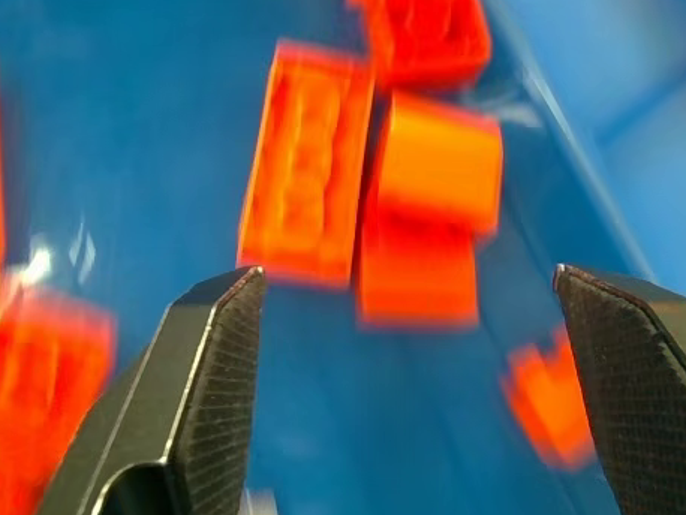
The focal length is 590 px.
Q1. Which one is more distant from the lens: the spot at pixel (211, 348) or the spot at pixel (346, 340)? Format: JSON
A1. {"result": "spot at pixel (346, 340)"}

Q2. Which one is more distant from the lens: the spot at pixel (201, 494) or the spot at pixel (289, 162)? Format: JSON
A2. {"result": "spot at pixel (289, 162)"}

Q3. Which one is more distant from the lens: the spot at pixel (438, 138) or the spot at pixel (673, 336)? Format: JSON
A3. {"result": "spot at pixel (438, 138)"}

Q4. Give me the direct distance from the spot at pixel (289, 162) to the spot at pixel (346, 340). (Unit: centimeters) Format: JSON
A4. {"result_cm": 5.1}

